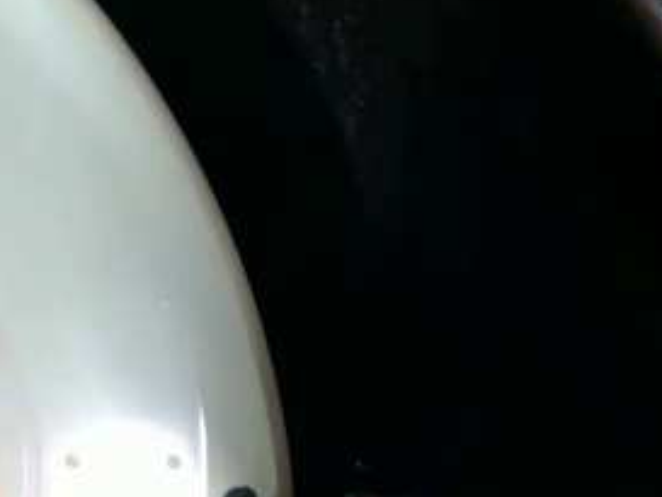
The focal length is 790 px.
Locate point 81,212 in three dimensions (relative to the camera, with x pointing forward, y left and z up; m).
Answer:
(0.103, 0.034, 0.005)

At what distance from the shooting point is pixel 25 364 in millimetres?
107

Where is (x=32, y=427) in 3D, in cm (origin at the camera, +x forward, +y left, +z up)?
(10.9, 4.3, -2.6)

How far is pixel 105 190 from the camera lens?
10.2cm

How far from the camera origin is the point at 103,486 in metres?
0.108

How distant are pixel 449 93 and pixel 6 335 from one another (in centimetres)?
6.8

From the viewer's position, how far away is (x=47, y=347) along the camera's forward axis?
0.350ft

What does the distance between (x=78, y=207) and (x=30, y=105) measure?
0.049 ft

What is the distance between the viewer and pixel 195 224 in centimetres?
10.0

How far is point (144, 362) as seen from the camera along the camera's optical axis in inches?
4.13

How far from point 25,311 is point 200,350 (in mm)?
26

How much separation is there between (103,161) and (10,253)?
0.019 m

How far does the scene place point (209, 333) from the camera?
103 mm

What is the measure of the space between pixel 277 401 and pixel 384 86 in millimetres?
43

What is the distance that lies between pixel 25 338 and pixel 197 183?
3.4 cm

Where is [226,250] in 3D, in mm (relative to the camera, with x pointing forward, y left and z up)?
(101, 14, 0)

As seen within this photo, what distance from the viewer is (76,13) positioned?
0.324ft

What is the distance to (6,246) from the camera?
105 millimetres
